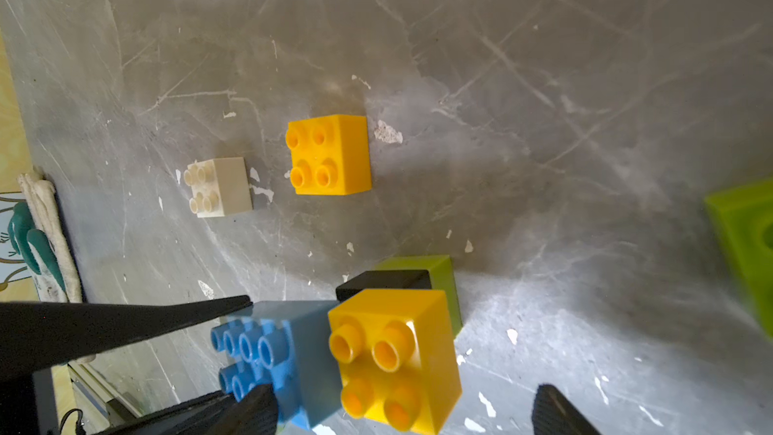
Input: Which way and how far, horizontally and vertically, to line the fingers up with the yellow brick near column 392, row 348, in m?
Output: 0.002 m to the left / 0.017 m up
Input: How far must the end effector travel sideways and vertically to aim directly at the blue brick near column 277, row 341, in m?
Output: 0.037 m to the left / 0.011 m up
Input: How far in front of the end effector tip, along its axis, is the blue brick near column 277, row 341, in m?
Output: 0.010 m
